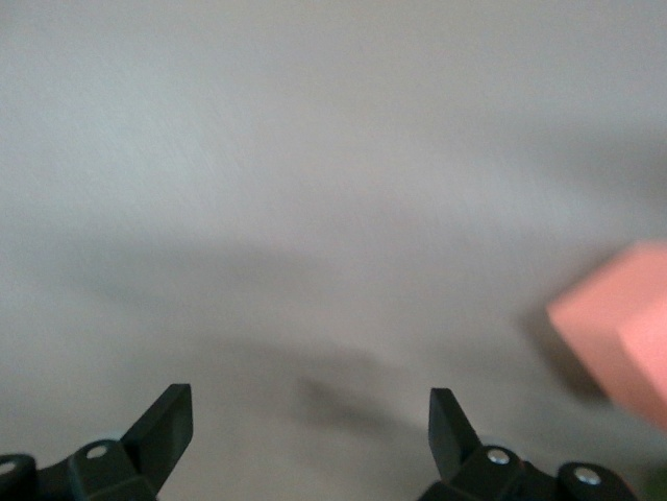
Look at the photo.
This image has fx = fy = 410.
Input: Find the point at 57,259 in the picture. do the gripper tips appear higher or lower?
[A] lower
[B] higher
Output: [A]
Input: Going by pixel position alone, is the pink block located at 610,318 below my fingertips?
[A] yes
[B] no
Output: [B]
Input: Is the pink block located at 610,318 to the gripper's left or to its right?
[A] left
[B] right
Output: [B]
